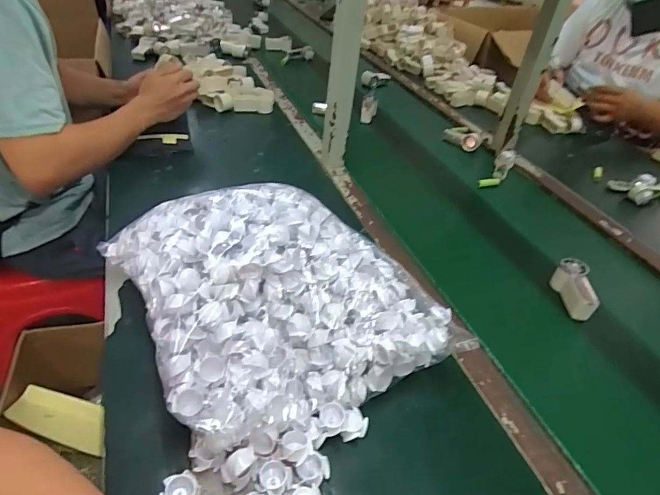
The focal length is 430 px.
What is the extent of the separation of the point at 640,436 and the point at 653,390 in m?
0.07

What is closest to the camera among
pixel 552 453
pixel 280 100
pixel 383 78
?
pixel 552 453

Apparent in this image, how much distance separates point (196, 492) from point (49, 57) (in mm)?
674

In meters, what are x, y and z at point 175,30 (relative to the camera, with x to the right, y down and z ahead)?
(-0.488, -0.685, 1.347)

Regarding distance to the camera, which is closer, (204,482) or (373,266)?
(204,482)

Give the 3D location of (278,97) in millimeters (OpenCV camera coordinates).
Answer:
(-136, -398, 1131)

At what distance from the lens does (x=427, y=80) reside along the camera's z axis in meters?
1.28

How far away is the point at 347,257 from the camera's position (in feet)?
1.64

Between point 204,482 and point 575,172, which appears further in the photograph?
point 575,172

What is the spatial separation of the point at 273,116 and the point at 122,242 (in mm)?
609

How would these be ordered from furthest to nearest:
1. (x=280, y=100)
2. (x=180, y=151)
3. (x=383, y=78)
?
(x=383, y=78), (x=280, y=100), (x=180, y=151)

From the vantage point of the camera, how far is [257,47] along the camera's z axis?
57.15 inches

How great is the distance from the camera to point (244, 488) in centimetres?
39.3

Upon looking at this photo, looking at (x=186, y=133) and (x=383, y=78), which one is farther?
(x=383, y=78)

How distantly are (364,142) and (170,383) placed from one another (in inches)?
30.99

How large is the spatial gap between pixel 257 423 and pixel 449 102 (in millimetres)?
1049

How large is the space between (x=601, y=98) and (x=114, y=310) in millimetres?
1172

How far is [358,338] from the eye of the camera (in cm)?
45.1

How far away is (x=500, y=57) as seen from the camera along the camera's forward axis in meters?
1.48

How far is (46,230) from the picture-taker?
0.83 meters

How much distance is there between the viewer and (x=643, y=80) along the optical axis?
3.762ft

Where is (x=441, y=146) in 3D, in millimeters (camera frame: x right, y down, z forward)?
(270, -247, 1038)

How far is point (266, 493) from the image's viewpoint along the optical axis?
381 millimetres
